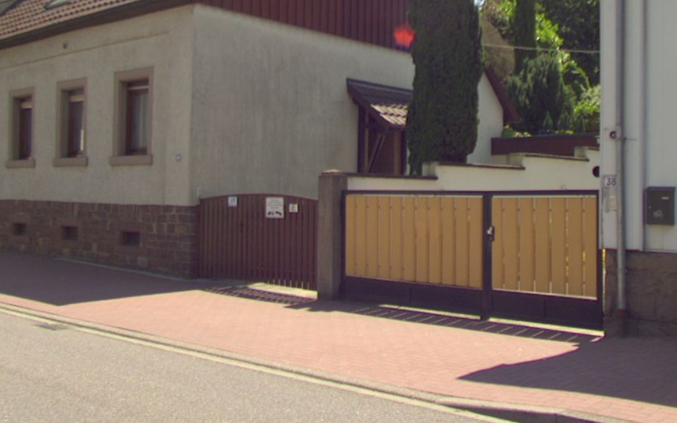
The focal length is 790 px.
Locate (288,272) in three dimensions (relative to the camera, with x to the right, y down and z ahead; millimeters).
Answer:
(-724, 866, 11626)

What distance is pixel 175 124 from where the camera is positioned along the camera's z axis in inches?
525

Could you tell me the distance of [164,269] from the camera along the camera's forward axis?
44.7ft

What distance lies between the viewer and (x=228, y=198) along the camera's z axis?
13683 millimetres

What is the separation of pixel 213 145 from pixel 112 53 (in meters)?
3.04

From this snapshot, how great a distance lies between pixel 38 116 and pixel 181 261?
18.9ft

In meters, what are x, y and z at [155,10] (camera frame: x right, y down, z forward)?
(-3.18, -3.40, 13.58)

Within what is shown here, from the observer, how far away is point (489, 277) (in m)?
9.41

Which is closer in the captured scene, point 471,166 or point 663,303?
point 663,303

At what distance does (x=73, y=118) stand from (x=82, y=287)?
4951mm

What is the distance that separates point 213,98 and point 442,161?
159 inches

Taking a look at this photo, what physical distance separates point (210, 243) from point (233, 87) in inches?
108

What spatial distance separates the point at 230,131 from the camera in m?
13.7

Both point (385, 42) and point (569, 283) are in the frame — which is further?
point (385, 42)

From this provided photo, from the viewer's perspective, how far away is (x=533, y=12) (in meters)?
27.6

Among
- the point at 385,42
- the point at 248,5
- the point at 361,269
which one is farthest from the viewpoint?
the point at 385,42

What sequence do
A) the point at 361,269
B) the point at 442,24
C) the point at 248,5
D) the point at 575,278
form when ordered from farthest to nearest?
1. the point at 248,5
2. the point at 442,24
3. the point at 361,269
4. the point at 575,278

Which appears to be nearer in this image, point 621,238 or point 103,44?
point 621,238

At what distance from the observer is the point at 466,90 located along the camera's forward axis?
12.9m

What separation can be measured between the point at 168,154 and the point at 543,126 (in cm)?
1221

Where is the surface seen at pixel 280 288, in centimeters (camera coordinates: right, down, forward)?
(-86, 111, 1177)

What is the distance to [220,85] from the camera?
13.5m

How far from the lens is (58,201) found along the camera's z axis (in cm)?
1614
